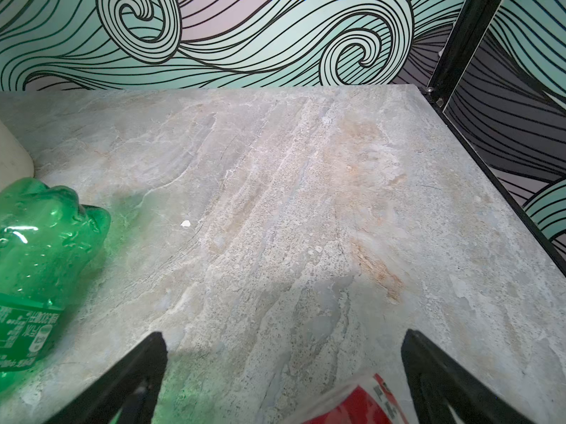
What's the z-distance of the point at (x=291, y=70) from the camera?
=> around 39.6 cm
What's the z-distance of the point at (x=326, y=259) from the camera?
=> around 19.9 cm
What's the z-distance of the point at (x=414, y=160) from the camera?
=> around 27.4 cm
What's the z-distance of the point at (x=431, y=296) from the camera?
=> around 18.1 cm
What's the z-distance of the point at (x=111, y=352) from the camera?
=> around 15.8 cm
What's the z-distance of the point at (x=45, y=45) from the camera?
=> around 35.5 cm
